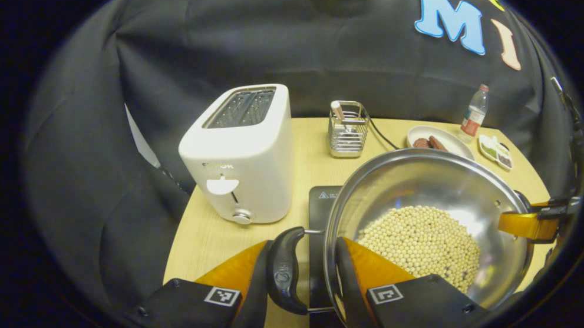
Less than 32 centimeters between the lens and point column 422, row 166? Yes or no? Yes
whats closer to the camera the steel pot located at column 425, row 186 or point column 326, row 38
Reply in plain English. Of the two, the steel pot located at column 425, row 186 and point column 326, row 38, the one nearest the camera is the steel pot located at column 425, row 186.
